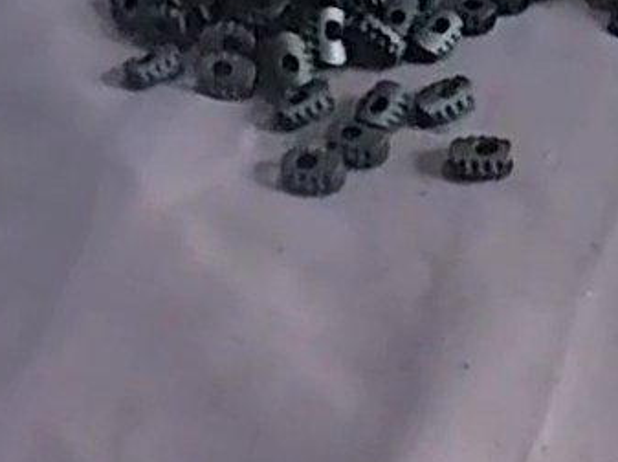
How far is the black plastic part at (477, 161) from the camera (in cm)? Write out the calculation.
Endpoints: (443, 160), (514, 160)
True span ≈ 2.4 cm
Apparent span = 514 - 443 = 71 px
Focal length ≈ 1260 px
Distance = focal length * true span / apparent span = 1260 * 2.4 / 71 = 42.6 cm
